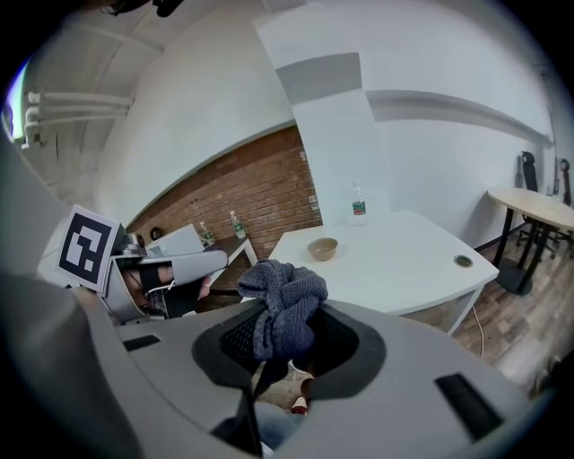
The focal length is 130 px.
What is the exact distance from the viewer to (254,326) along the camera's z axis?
2.98 inches

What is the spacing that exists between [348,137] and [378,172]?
24.4cm

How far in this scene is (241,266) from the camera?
1.174 meters

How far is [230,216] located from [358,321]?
3.595 feet

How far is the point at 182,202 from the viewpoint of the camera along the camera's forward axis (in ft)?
3.388

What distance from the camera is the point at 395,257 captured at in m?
0.361

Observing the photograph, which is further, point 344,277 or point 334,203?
point 334,203

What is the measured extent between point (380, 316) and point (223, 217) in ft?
3.769

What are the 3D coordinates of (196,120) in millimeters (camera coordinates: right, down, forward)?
(-650, -767, 671)

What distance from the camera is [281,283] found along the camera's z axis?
0.092 m

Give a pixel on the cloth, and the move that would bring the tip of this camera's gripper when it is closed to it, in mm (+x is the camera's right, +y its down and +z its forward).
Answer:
(284, 300), offset (3, -5, -20)

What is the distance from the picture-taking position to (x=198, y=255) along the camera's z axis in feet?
0.461

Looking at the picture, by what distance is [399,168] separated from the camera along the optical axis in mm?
621

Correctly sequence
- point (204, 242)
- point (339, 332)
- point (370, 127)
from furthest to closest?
1. point (204, 242)
2. point (370, 127)
3. point (339, 332)

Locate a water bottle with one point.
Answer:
(360, 204)

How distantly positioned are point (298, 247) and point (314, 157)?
1.540ft

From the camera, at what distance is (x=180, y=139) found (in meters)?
0.731

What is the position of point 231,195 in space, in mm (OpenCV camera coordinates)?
(-440, -262, 950)
